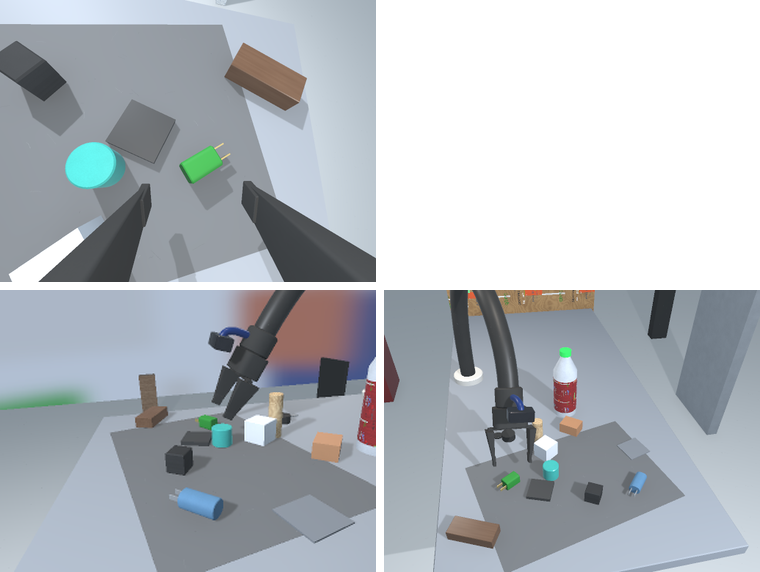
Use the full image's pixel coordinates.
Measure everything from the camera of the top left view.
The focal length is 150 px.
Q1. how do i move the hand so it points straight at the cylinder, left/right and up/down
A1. 8 centimeters left, 2 centimeters up

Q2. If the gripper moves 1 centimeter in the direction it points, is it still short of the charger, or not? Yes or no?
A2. yes

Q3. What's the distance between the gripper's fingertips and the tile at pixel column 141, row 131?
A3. 8 centimeters

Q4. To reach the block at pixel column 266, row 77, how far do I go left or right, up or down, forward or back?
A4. 9 centimeters right, 10 centimeters up, 8 centimeters forward

